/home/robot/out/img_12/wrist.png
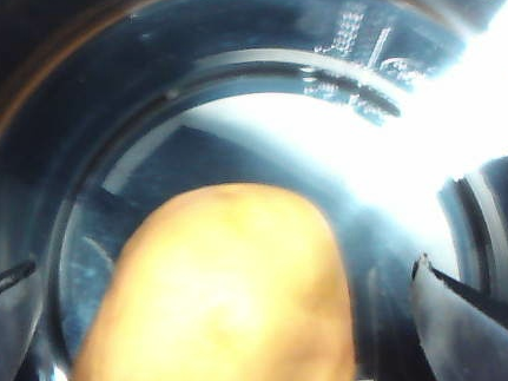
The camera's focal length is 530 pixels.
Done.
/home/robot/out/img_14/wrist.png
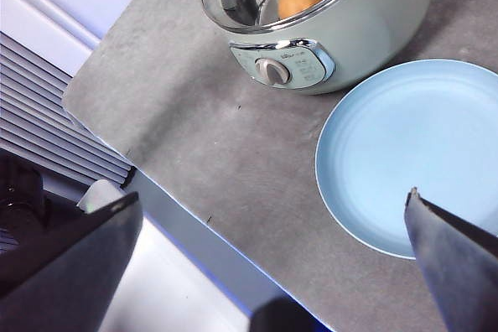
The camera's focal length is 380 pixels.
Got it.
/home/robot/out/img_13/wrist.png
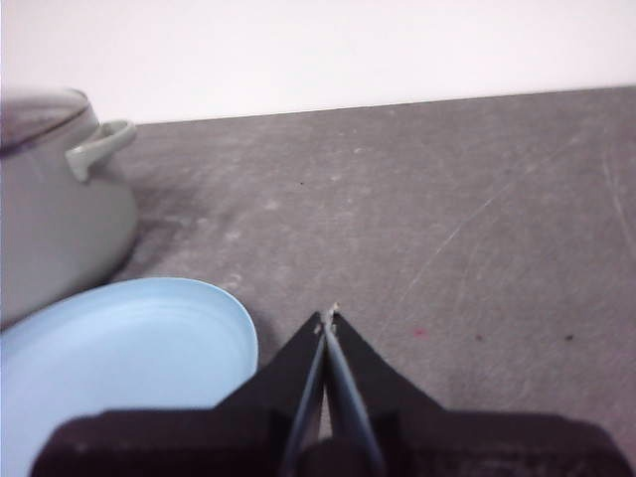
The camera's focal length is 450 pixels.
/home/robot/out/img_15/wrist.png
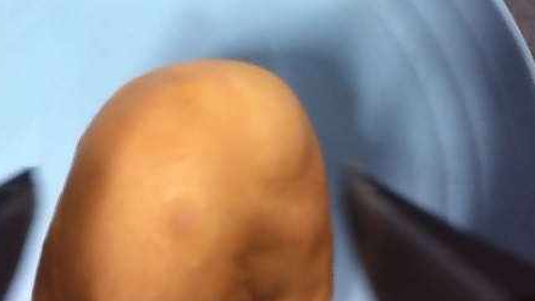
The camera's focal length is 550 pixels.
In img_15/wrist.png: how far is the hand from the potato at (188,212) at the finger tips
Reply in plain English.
Around 3.8 cm, I'd say.

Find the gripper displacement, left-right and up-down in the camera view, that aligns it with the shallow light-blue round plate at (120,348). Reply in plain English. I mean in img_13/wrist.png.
Roughly 14.4 cm to the left and 11.6 cm down.

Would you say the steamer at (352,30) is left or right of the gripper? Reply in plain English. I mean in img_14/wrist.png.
Right, no doubt.

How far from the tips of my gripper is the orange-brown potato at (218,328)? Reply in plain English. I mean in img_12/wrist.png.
Looks like 4.2 cm.

